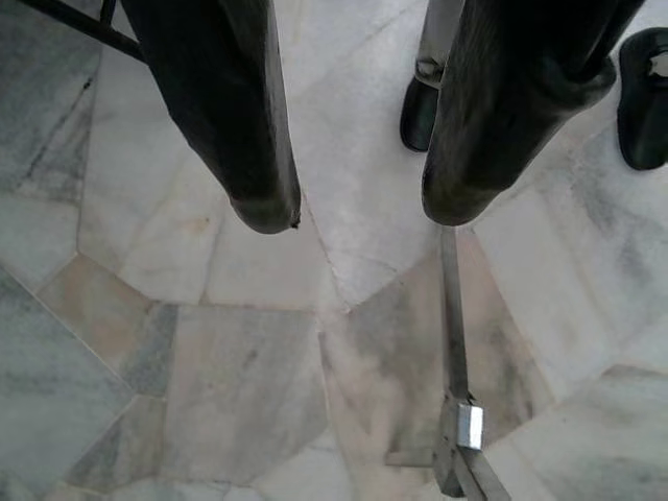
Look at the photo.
I'd like the distance from the camera to pixel <136, 324>. Round it. 66 cm
Give the depth of pixel <86, 224> relative to the camera. Round it. 66 cm
What is the distance between pixel <62, 252> and pixel <115, 319>, measured point to point? Round it. 14 cm
how far is pixel <86, 224> from pixel <136, 324> in real life
Round it. 18 cm
Give me the range from the camera to pixel <150, 206>. Round it. 65 cm
Tell me if pixel <115, 319> is beyond 40 cm from the camera. Yes
Estimate the distance between the camera and pixel <546, 217>. Round it. 61 cm
